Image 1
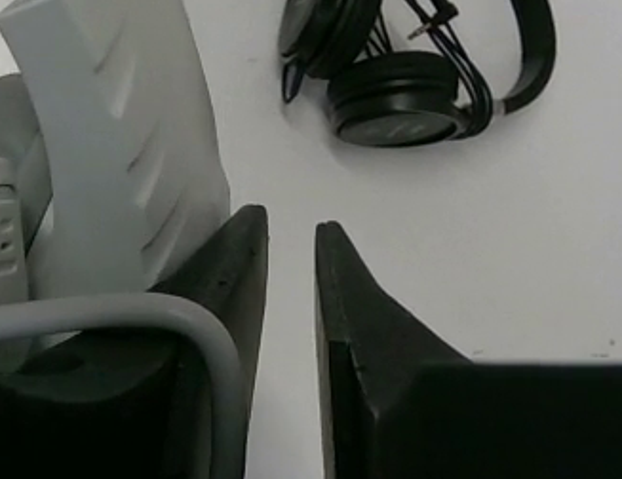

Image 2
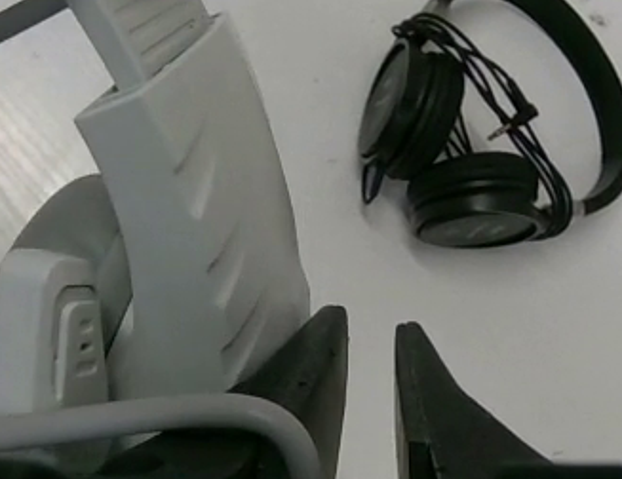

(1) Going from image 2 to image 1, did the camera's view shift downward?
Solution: Yes.
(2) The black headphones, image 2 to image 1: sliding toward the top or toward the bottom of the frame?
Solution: Toward the top.
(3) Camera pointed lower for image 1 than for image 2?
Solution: Yes.
